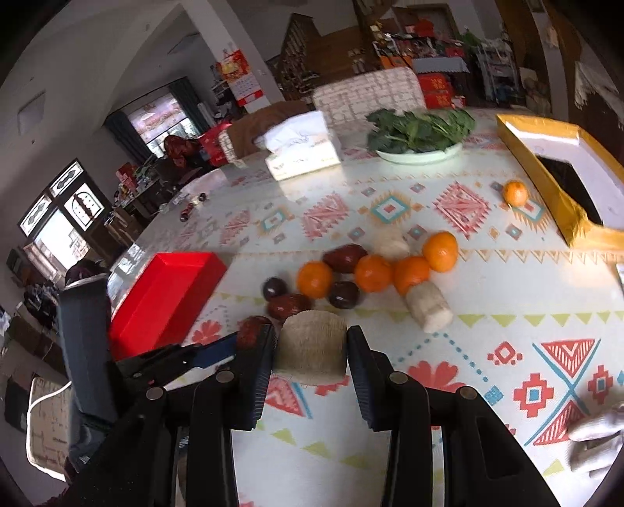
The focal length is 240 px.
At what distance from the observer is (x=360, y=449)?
0.13m

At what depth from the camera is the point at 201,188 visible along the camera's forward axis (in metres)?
0.77

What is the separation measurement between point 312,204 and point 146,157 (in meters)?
5.93

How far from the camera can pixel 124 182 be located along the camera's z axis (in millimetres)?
3216

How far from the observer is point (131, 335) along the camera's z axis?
1.122ft

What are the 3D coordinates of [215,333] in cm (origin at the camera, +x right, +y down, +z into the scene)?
(-11.1, 7.7, 26.3)

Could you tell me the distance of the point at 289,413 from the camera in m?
0.17

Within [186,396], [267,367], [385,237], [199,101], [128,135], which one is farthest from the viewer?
[199,101]

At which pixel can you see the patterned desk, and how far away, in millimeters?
[487,332], 141 millimeters

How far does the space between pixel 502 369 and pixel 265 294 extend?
0.742 feet

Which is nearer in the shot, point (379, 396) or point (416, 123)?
point (379, 396)

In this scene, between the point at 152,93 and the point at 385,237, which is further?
the point at 152,93

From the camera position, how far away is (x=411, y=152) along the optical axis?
31.5cm

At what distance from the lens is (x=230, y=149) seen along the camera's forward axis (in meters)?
0.99

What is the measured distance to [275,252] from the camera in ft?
1.03

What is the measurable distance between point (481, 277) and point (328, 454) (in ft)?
0.63

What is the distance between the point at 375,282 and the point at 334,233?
11.5 centimetres

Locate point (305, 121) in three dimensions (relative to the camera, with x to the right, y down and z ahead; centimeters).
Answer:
(-0.6, -28.5, 39.9)
